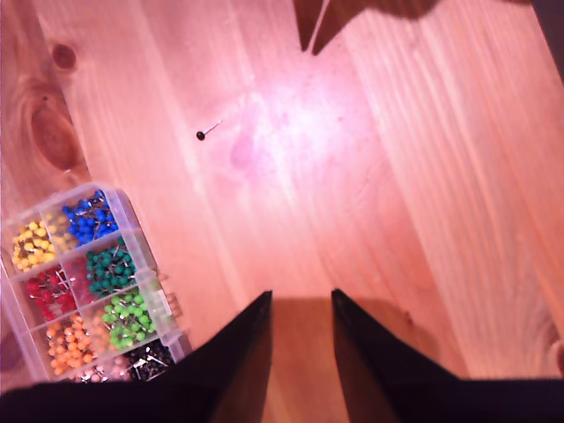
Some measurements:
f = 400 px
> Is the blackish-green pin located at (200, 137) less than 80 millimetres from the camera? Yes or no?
No.
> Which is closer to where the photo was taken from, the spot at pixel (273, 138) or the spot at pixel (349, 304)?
The spot at pixel (349, 304).
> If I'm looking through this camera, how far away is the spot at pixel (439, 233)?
186 millimetres.
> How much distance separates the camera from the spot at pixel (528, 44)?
184 millimetres.
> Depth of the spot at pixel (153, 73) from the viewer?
196 millimetres.
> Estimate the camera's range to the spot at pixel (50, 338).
189 millimetres.
